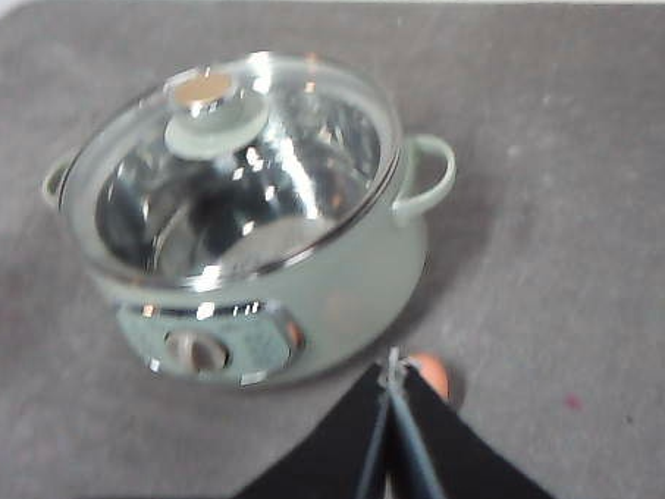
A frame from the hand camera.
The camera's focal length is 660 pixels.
When the spot at (x=661, y=489) and the spot at (x=452, y=486) are compared by distance to the camera, the closer is the spot at (x=452, y=486).
Seen from the camera, the spot at (x=366, y=306) lies at a depth of 44.5cm.
The nearer to the camera, of the spot at (x=256, y=19) and the spot at (x=626, y=270), is the spot at (x=626, y=270).
The spot at (x=113, y=267) is at a depth of 43.1cm.
The spot at (x=6, y=498) lies at roughly 48.9cm from the camera.
